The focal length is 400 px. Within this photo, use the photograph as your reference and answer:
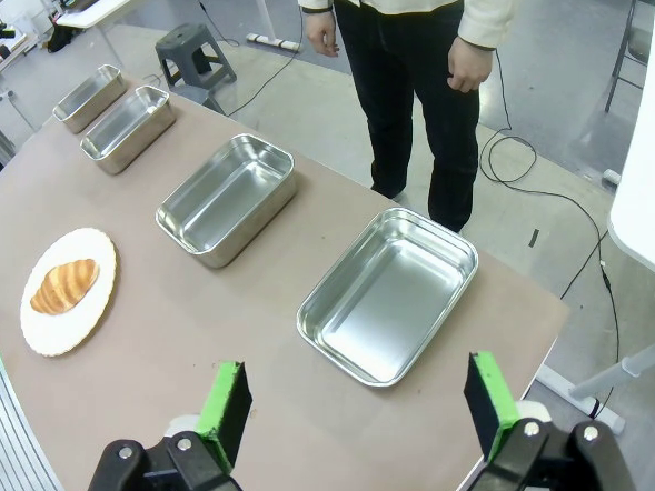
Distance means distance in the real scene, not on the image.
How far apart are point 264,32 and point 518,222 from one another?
7.115 feet

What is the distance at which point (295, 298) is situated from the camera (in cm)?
47.5

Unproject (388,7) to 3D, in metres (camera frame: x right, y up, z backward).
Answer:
(0.122, 0.490, -0.718)

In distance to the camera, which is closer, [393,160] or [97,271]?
[97,271]

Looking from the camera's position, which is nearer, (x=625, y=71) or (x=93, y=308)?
(x=93, y=308)

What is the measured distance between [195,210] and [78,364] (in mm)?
287

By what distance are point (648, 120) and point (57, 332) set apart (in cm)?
104.2

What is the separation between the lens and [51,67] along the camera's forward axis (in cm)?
339.9

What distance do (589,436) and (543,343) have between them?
1.198ft

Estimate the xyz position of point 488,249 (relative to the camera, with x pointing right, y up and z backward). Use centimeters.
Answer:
(60.7, -1.2, -143.1)

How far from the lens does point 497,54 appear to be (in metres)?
2.061

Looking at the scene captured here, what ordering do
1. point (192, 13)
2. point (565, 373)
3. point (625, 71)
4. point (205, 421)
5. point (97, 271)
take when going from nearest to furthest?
point (205, 421)
point (97, 271)
point (565, 373)
point (625, 71)
point (192, 13)

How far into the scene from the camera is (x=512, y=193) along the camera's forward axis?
1535mm

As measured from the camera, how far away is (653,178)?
1.533 ft

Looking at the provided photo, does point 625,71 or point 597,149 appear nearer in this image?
point 597,149

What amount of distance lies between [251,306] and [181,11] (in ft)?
12.271

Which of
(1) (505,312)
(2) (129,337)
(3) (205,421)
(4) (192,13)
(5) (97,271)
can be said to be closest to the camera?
(3) (205,421)

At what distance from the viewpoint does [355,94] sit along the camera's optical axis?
2.044 metres

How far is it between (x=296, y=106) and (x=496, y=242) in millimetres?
1276

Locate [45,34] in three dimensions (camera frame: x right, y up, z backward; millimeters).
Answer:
(-3684, 2767, -3773)

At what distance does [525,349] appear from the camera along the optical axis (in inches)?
15.46

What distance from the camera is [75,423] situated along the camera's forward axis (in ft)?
1.417

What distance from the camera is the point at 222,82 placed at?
2.328m
